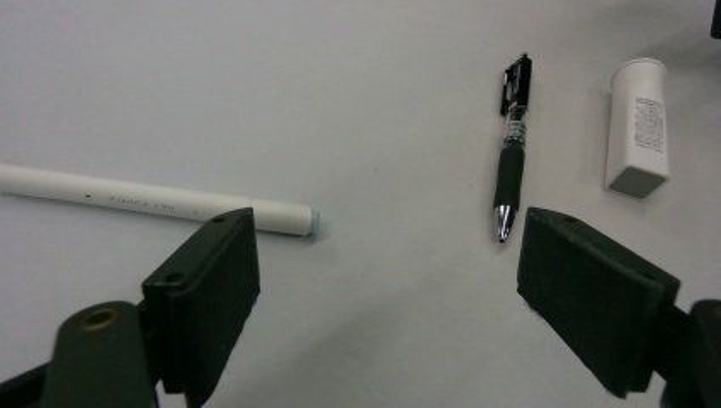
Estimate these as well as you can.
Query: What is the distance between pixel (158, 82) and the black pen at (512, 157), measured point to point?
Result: I get 20.3cm.
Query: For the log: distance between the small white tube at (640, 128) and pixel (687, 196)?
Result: About 4.4cm.
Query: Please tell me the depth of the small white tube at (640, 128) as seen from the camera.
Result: 18.3cm or so.
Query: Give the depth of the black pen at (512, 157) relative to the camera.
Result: About 18.1cm.
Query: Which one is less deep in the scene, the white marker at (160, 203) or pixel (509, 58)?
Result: The white marker at (160, 203) is the nearer one.
